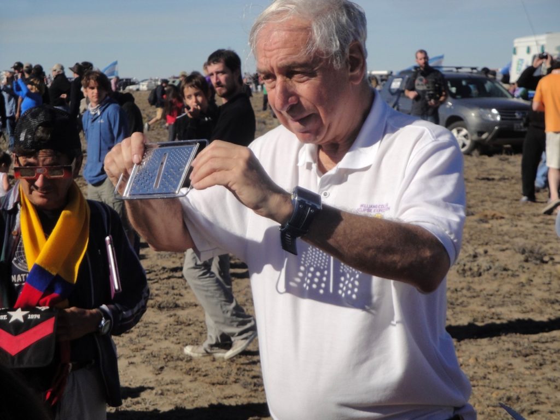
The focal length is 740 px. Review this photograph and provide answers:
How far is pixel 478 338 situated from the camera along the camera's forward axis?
5.89 m

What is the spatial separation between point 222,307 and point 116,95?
13.0 ft

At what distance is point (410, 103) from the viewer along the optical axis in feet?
52.1

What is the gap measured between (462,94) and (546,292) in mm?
9289

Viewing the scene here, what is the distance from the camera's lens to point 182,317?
6.52 metres

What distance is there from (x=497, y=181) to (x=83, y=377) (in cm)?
1124

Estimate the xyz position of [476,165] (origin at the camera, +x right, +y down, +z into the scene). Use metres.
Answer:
(3.90, -0.87, 14.57)

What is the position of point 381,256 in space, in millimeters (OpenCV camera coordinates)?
(230, 105, 1670)

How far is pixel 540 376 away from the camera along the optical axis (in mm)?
5164

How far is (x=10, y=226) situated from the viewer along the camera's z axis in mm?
2779

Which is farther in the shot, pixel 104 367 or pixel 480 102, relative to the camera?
pixel 480 102

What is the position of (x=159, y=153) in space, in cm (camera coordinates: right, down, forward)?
(-33, -15, 199)

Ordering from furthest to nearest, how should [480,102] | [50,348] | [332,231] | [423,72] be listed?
[480,102], [423,72], [50,348], [332,231]

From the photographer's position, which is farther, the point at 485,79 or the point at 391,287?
the point at 485,79

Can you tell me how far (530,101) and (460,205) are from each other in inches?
588

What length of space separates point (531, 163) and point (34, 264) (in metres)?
8.93

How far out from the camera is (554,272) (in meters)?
7.60

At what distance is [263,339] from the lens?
7.05ft

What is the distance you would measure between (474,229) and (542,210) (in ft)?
4.15

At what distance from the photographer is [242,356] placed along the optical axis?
5551mm

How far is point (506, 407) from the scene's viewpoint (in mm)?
2156

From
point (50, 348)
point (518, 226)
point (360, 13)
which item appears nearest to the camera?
point (360, 13)
